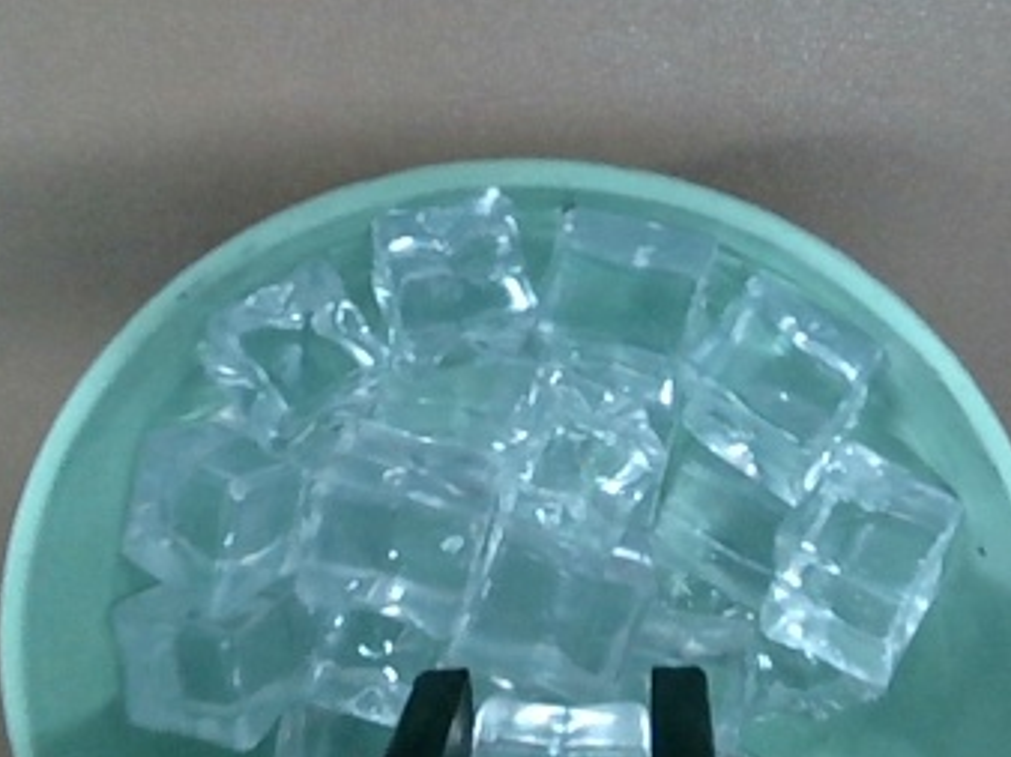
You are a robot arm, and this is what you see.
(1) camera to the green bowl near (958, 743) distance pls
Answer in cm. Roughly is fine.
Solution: 16 centimeters
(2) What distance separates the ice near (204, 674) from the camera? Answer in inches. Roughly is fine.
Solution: 6 inches
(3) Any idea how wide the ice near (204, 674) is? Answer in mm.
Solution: 25 millimeters
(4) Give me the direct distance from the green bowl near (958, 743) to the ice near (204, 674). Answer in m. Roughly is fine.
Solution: 0.10 meters
